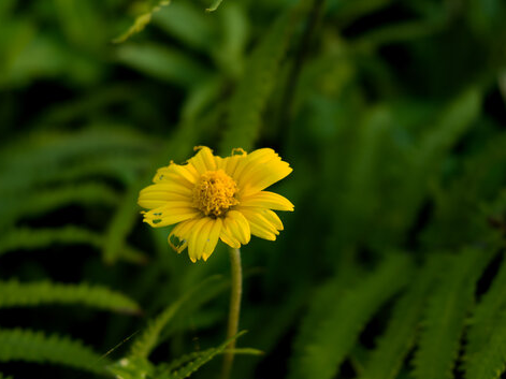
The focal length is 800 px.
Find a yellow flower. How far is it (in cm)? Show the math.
Position in the image: (217, 200)
Edges: (142, 213), (291, 171)
Size in pixels = √((291 - 142)² + (213 - 171)²) = 155 px
Real size ≈ 2.5 cm
Distance from the camera = focal length × real size / size in pixels = 800 × 2.5 / 155 = 12.9 cm
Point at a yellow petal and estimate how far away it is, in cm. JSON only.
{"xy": [170, 215], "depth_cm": 12.6}
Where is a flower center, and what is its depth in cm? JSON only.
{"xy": [214, 193], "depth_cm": 12.5}
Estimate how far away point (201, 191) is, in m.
0.127
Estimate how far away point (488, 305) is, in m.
0.147
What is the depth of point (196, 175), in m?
0.131
